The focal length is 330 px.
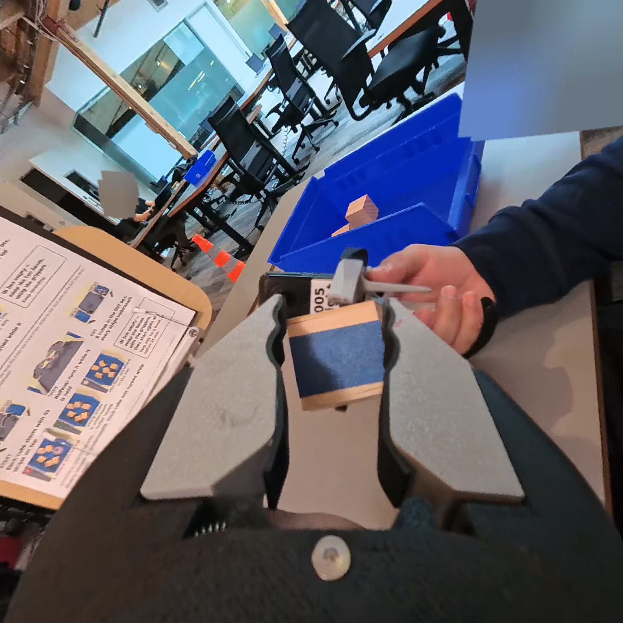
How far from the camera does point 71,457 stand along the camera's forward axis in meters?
0.424

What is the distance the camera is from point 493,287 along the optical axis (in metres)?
0.269

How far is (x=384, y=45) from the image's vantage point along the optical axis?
4.998 feet

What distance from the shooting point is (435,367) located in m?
0.090

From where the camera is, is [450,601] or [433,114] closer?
[450,601]

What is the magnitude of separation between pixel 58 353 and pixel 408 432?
51.8 centimetres

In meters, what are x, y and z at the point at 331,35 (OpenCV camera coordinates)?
(0.144, -1.681, 2.109)

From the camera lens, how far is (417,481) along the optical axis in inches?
2.51

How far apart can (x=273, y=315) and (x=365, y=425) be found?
27.4cm

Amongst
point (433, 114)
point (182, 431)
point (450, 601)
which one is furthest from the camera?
point (433, 114)

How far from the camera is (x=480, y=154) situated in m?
0.441

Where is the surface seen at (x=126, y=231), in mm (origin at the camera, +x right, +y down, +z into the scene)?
(-2666, -1142, 5114)

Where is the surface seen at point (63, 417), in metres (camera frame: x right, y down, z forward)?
(-0.313, 0.138, 0.437)

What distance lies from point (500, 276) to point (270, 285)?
0.680 feet

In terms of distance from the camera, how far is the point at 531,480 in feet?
0.195

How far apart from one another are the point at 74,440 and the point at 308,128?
4377 millimetres

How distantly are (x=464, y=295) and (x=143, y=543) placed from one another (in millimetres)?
246

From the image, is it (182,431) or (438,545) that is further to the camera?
(182,431)

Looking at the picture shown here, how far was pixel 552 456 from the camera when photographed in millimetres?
64

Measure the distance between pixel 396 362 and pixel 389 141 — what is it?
1.685 feet

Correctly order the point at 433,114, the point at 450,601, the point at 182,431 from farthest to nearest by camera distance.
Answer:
the point at 433,114
the point at 182,431
the point at 450,601

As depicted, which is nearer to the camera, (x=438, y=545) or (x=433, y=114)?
(x=438, y=545)

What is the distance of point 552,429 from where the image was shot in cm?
23.0
